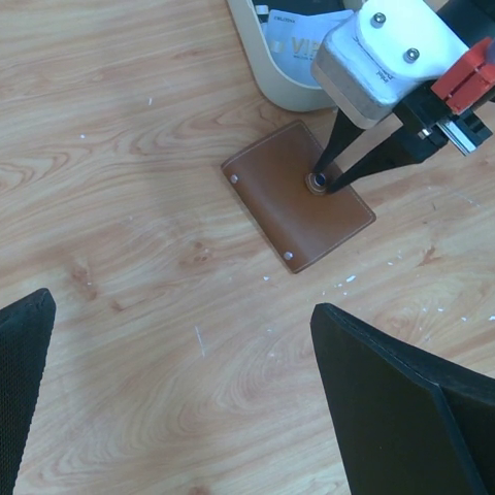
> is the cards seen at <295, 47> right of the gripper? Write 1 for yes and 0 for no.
1
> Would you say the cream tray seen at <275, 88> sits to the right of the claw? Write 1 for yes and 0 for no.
1
